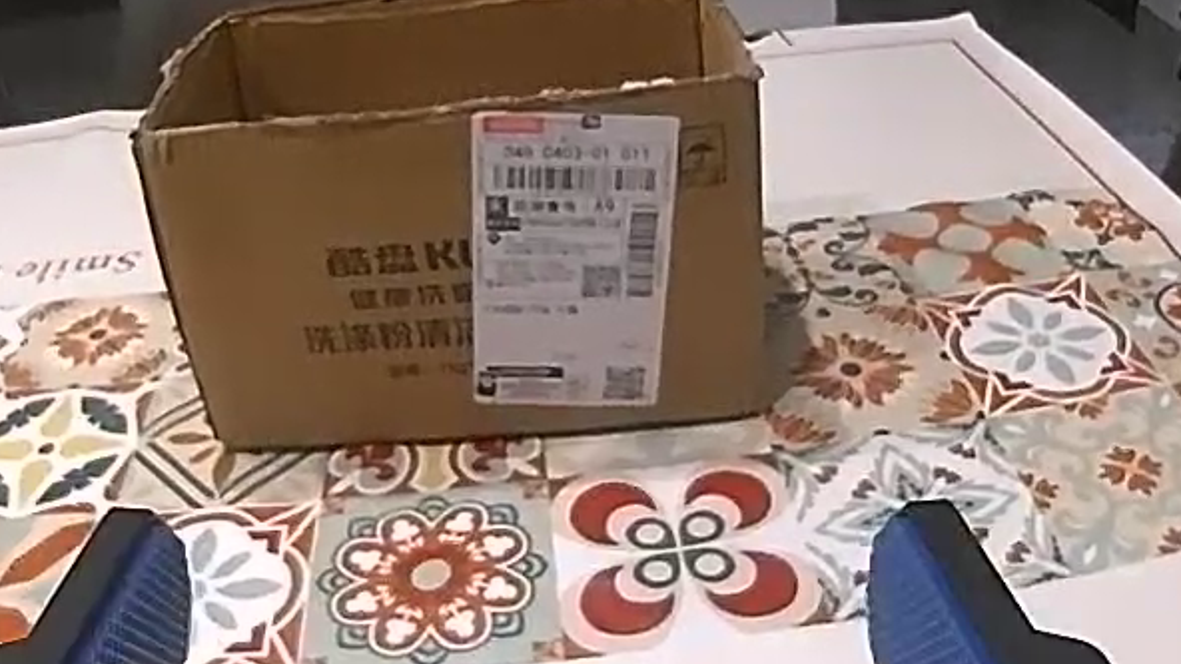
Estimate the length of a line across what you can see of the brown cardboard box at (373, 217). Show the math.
Physical size: about 22.8 cm
Edges: (153, 232), (758, 193)
Apparent size = sqrt((758 - 153)^2 + (232 - 193)^2) = 606 px
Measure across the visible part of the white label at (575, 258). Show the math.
Physical size: about 7.3 cm
Edges: (474, 254), (669, 263)
Apparent size = sqrt((669 - 474)^2 + (263 - 254)^2) = 195 px
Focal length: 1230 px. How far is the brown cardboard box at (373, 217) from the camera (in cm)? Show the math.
Distance = focal length * physical size / apparent size = 1230 * 22.8 / 606 = 46.3 cm
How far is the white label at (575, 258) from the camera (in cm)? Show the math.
Distance = focal length * physical size / apparent size = 1230 * 7.3 / 195 = 46.0 cm
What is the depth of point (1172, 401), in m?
0.465
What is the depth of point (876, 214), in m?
0.641
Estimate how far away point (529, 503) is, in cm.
46.4
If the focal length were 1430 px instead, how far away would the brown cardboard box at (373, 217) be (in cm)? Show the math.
Distance = focal length * physical size / apparent size = 1430 * 22.8 / 606 = 53.8 cm
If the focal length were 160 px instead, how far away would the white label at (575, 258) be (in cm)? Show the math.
Distance = focal length * physical size / apparent size = 160 * 7.3 / 195 = 6.0 cm
